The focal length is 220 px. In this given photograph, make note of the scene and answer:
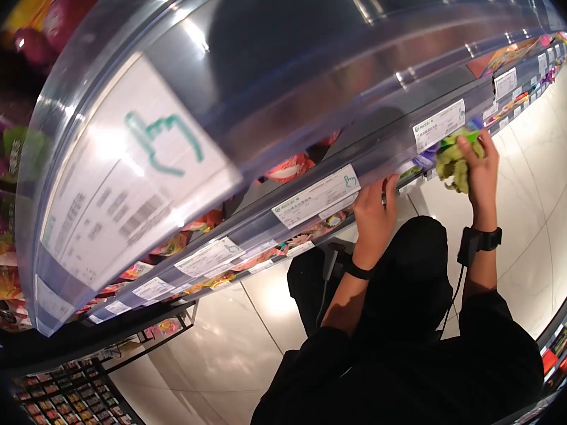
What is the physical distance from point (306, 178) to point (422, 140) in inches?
5.82

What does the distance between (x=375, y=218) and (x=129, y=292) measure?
449 mm

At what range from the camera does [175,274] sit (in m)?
0.285

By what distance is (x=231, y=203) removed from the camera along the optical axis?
0.806 ft

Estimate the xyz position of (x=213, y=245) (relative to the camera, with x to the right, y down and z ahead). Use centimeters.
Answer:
(-8.6, 4.1, 25.6)

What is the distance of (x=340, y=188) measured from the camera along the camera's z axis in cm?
23.2

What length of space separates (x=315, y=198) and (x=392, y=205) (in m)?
0.173

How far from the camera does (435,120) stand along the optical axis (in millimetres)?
191

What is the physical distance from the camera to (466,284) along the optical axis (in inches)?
12.19

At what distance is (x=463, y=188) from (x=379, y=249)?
0.599 ft

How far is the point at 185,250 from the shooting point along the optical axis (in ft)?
0.859

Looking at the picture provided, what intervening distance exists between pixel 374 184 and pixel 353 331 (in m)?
0.311

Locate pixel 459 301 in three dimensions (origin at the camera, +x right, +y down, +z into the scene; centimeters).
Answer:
(38.8, 20.5, 33.5)

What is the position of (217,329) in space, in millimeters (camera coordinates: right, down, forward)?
(-345, 611, 981)

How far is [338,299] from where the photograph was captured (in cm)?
40.5

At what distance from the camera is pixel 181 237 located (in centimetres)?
25.1

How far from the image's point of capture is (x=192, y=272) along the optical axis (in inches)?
11.19
